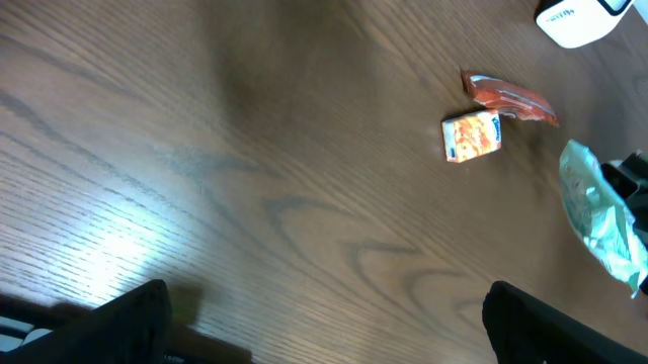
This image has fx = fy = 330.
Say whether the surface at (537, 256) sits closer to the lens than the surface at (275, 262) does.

nope

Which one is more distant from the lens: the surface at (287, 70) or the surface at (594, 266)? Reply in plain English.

My answer is the surface at (594, 266).

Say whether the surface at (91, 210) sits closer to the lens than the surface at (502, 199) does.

yep

